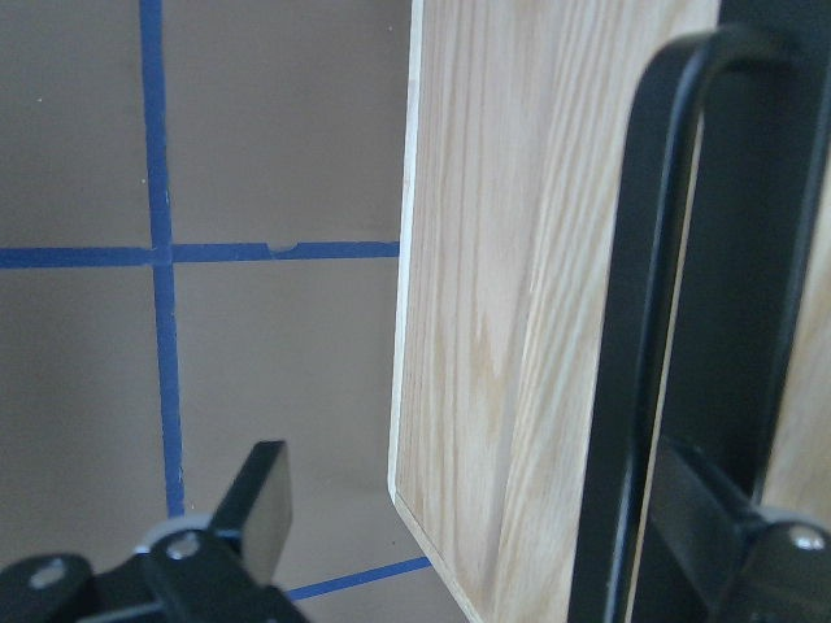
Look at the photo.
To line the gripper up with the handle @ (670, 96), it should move 3.6 centimeters to the right and 8.6 centimeters up.
